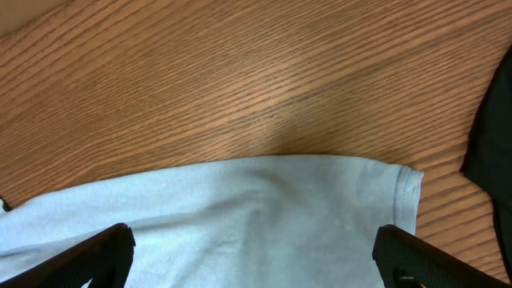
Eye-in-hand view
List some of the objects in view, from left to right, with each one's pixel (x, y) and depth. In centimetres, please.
1. light blue cloth: [303, 221]; 22.1 cm
2. black cloth: [488, 159]; 19.3 cm

